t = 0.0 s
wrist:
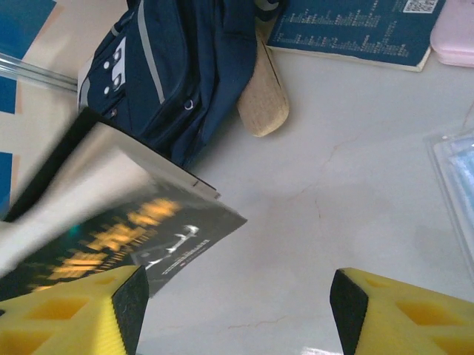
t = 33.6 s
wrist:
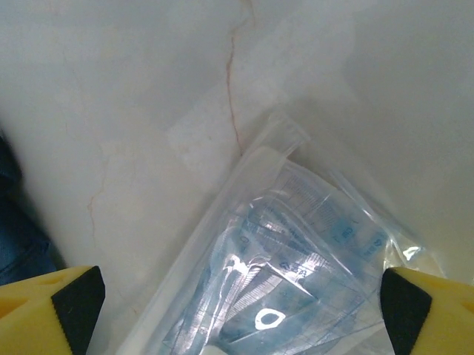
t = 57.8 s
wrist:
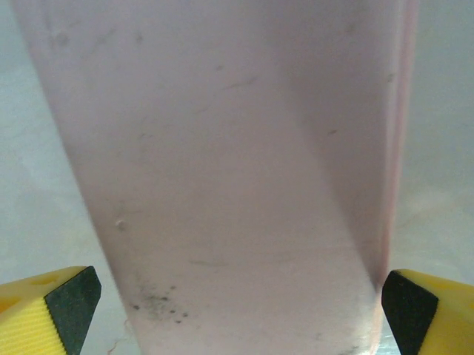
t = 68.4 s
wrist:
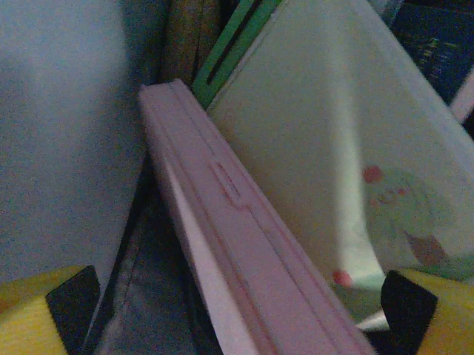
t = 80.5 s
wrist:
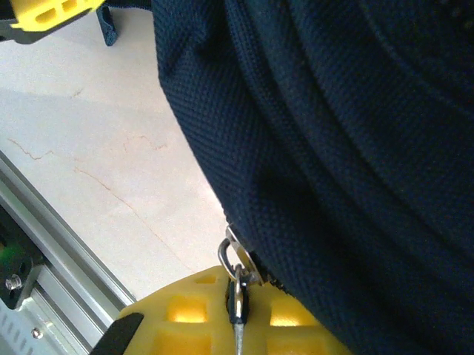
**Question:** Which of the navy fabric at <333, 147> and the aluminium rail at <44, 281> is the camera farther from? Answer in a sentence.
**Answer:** Comparing the aluminium rail at <44, 281> and the navy fabric at <333, 147>, the more distant object is the aluminium rail.

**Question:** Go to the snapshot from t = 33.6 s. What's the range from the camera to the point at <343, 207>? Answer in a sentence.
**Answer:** Seen from the camera, the point at <343, 207> lies at a depth of 96 mm.

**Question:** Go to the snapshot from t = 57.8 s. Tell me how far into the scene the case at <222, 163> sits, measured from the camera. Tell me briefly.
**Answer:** The case at <222, 163> is at a depth of 107 mm.

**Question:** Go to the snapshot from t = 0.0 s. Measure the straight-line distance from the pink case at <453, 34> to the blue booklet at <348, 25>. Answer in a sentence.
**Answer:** Going straight from the pink case at <453, 34> to the blue booklet at <348, 25> covers 104 mm.

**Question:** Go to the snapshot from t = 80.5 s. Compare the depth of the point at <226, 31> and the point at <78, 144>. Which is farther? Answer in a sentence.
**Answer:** Comparing the point at <78, 144> and the point at <226, 31>, the more distant object is the point at <78, 144>.

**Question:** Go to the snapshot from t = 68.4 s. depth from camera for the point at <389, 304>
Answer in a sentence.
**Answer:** From the lens, the point at <389, 304> is about 91 mm away.

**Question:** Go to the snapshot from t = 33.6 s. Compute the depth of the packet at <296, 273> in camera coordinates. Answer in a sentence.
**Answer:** The z-distance from the camera to the packet at <296, 273> is 114 mm.

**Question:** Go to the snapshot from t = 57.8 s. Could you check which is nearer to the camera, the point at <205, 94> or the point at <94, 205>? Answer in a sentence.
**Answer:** Between the point at <94, 205> and the point at <205, 94>, the nearer to the camera turns out to be the point at <205, 94>.

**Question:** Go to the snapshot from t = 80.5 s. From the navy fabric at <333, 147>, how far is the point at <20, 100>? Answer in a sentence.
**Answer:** A string stretched from the navy fabric at <333, 147> to the point at <20, 100> would measure 275 mm.

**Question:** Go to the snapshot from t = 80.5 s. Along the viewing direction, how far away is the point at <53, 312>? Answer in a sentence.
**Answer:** The photo places the point at <53, 312> at a depth of 254 mm.

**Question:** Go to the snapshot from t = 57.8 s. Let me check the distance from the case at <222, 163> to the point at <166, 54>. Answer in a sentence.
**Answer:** Going straight from the case at <222, 163> to the point at <166, 54> covers 41 mm.

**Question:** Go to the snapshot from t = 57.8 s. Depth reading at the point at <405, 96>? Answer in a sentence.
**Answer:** The range from the camera to the point at <405, 96> is 94 mm.

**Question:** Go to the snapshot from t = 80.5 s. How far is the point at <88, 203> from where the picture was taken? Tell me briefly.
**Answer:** The point at <88, 203> sits 219 mm from the camera.

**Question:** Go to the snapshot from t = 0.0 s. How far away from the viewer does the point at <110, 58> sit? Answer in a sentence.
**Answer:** Looking through the camera, the point at <110, 58> is about 558 mm away.

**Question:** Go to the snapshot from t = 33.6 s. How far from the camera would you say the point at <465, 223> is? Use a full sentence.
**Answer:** The distance between the camera and the point at <465, 223> comes out to 81 mm.

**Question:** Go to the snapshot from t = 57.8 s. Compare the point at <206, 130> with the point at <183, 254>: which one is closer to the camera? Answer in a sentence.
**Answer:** Looking at the point at <206, 130> and the point at <183, 254>, the camera sits closer to the point at <206, 130>.

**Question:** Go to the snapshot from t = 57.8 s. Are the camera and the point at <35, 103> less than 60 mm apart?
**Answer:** Nope

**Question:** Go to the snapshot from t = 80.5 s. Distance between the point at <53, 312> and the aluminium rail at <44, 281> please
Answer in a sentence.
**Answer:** The vector from the point at <53, 312> to the aluminium rail at <44, 281> has a length of 29 mm.

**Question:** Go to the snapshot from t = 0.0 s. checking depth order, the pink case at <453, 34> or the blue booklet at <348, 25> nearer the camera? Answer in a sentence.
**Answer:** When the pink case at <453, 34> and the blue booklet at <348, 25> are compared by distance to the camera, the closer is the pink case.

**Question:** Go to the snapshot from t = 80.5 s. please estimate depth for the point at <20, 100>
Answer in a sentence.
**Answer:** Relative to the camera, the point at <20, 100> sits at a depth of 239 mm.

